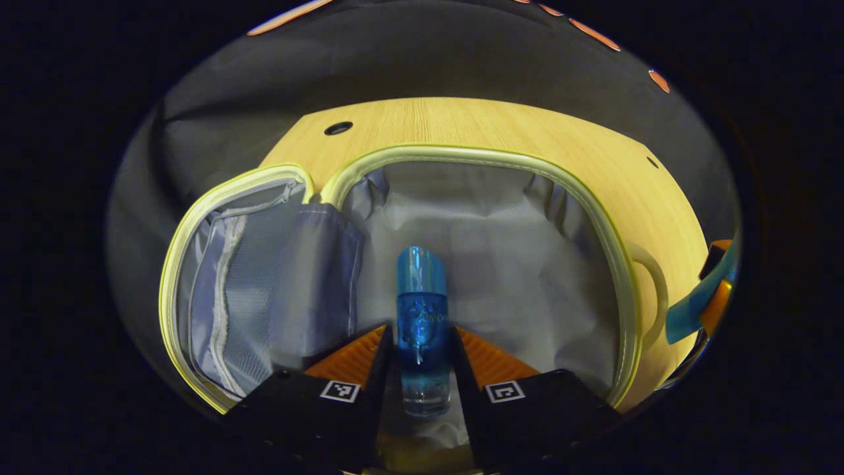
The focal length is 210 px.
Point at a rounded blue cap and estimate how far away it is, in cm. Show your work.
Pixel: (420, 271)
Opposite edges: (397, 270), (444, 271)
Size in the image = √((444 − 397)² + (271 − 270)²) = 47 px
True size ≈ 3.5 cm
Depth = focal length × true size / size in the image = 210 × 3.5 / 47 = 15.6 cm
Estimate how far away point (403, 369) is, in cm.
11.9
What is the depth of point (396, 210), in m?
0.205
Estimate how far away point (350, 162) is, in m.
0.161
